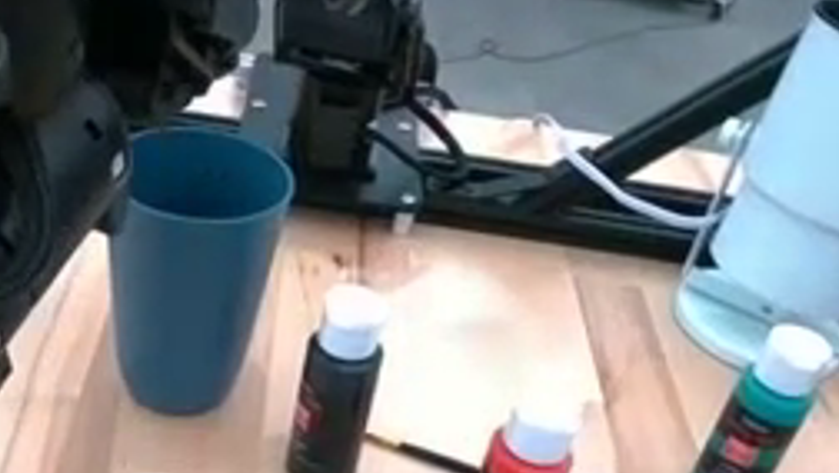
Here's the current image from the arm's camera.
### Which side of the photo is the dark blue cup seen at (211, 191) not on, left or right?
right

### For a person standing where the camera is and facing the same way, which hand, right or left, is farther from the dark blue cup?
right

